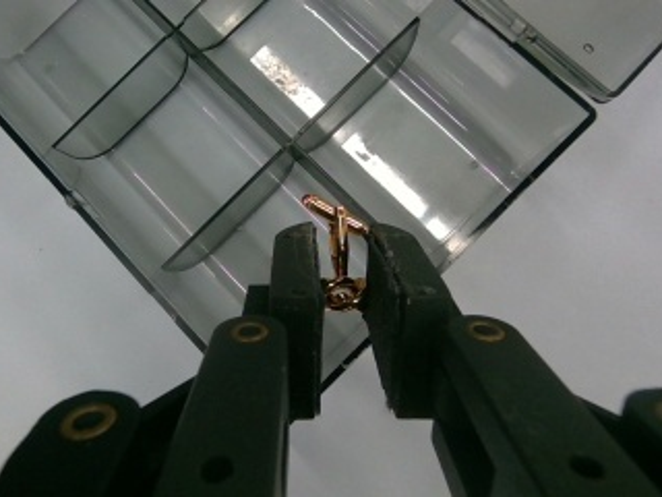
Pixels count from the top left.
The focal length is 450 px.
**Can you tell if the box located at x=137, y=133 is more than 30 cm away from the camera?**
No.

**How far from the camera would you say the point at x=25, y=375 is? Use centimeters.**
Roughly 16.7 cm.

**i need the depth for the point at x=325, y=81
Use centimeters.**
Roughly 16.8 cm.

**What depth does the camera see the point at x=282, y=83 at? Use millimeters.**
Roughly 169 mm.

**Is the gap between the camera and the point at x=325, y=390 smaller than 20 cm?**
Yes.

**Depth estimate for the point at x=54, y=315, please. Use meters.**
Roughly 0.169 m.

